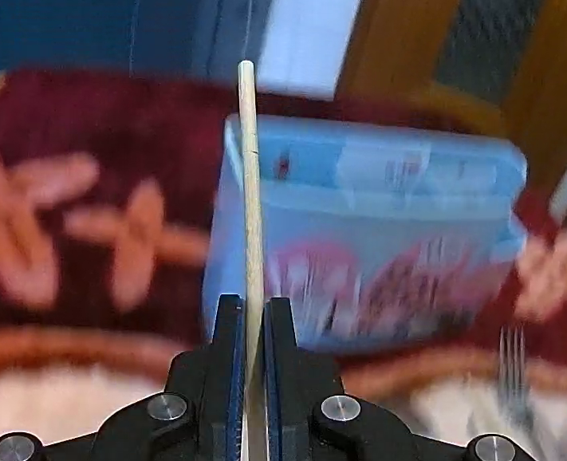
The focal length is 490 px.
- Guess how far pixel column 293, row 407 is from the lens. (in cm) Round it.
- 9 cm.
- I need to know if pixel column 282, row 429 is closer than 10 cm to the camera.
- Yes.
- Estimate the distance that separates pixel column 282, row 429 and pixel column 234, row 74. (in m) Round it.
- 1.57 m.
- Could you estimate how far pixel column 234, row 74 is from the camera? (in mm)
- 1545 mm.
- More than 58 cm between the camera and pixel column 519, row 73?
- Yes.
